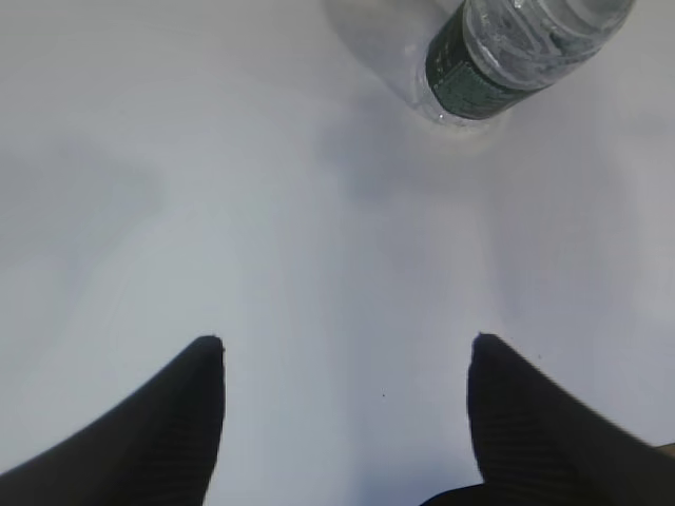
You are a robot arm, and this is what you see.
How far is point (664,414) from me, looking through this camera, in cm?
Roughly 32.9 centimeters
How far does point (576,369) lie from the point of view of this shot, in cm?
Roughly 32.0 centimeters
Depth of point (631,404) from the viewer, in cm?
Roughly 32.5 centimeters
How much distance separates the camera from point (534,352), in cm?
Roughly 31.6 centimeters
